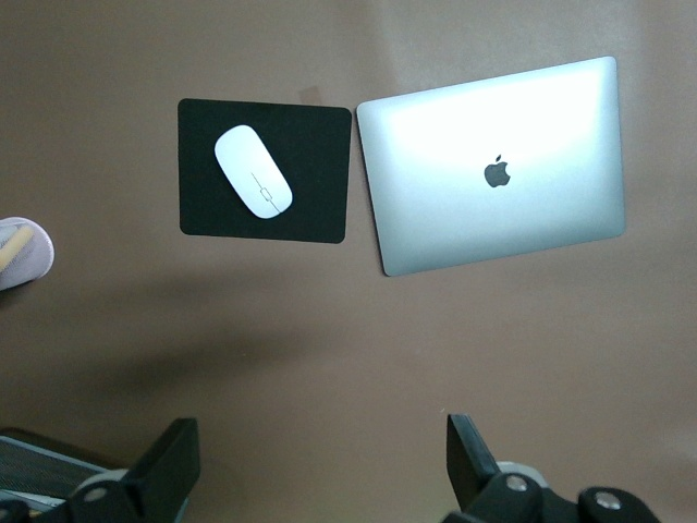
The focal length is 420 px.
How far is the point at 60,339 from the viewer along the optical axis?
1.826 feet

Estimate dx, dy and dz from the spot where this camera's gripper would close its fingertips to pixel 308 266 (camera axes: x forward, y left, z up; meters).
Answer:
(0.370, 0.044, 0.062)

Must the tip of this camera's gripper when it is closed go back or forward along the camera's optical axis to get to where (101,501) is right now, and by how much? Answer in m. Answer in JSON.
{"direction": "back", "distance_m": 0.064}

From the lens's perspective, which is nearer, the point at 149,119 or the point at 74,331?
the point at 149,119

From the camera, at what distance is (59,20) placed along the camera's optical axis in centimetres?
47.7

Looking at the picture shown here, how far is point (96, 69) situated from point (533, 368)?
657 millimetres

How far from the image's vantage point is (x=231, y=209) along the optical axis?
1.702 feet

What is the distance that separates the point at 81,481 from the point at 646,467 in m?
0.775

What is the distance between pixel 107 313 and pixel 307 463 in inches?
13.37

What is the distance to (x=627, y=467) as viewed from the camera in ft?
1.939

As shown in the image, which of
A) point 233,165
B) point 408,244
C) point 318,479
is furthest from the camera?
point 318,479

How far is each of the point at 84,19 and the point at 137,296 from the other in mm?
329

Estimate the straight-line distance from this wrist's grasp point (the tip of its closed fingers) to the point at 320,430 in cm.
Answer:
45.0

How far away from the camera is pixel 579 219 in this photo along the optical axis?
516mm

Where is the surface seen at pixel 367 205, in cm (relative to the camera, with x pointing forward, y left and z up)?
(51.8, -1.9, 7.4)

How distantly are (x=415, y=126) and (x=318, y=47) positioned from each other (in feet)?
0.471

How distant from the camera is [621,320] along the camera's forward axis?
1.795ft

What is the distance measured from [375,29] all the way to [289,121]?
0.142 metres

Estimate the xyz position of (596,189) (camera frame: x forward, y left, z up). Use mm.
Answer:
(508, -296, 93)

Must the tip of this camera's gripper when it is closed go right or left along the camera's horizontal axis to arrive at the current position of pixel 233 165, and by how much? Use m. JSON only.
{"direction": "left", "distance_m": 0.126}

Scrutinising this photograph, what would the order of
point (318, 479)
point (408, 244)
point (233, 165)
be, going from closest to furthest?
1. point (233, 165)
2. point (408, 244)
3. point (318, 479)

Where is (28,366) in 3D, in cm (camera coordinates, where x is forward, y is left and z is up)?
(56.5, 43.6, -13.6)

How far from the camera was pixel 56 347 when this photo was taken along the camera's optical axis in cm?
55.9

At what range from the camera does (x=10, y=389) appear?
1.877 feet

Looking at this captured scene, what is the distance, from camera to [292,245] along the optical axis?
1.735ft

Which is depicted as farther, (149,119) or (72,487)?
(72,487)
